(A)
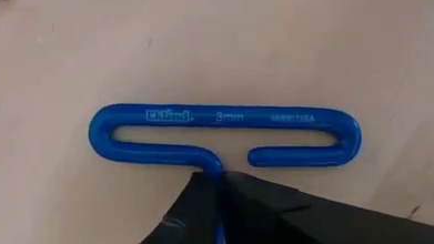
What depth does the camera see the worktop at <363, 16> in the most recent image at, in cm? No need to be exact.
I'd estimate 10 centimeters.
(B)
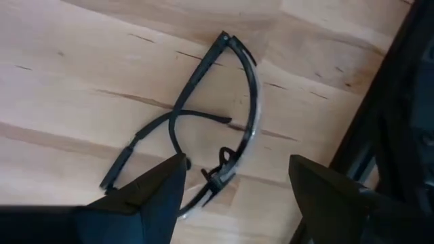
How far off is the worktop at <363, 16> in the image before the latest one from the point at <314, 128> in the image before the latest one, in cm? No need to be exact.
That's roughly 3 centimeters.
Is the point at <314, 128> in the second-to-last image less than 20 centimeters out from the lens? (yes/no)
Yes.
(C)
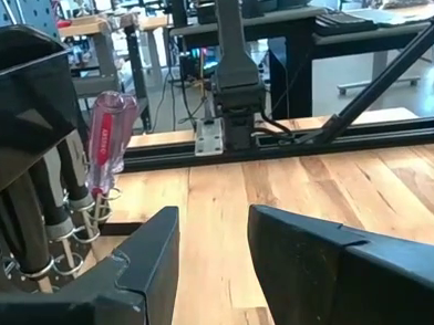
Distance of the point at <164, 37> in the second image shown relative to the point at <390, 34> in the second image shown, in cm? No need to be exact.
The distance is about 16 centimeters.
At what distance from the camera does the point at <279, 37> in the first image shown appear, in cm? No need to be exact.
Somewhere near 10 centimeters.
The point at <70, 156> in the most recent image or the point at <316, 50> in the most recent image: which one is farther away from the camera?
The point at <316, 50> in the most recent image is the farther one.
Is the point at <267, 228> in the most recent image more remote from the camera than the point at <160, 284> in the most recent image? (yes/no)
Yes.
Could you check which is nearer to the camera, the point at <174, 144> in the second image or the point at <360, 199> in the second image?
The point at <360, 199> in the second image, by the look of it.
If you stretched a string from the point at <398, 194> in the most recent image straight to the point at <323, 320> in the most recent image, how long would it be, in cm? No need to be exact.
It comes to 50 centimeters.
